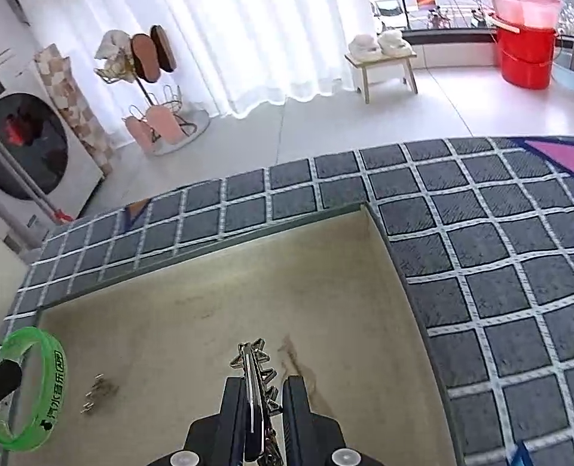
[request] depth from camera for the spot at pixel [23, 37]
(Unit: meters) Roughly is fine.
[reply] About 1.32 m
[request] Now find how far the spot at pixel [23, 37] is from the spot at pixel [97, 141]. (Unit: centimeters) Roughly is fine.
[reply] About 75 cm
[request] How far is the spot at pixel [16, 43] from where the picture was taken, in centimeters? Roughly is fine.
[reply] About 123 cm
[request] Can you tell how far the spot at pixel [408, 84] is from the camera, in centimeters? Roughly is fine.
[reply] About 154 cm
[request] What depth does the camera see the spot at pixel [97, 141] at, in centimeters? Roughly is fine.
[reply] About 169 cm
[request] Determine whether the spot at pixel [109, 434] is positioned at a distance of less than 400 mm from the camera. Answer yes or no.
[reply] Yes
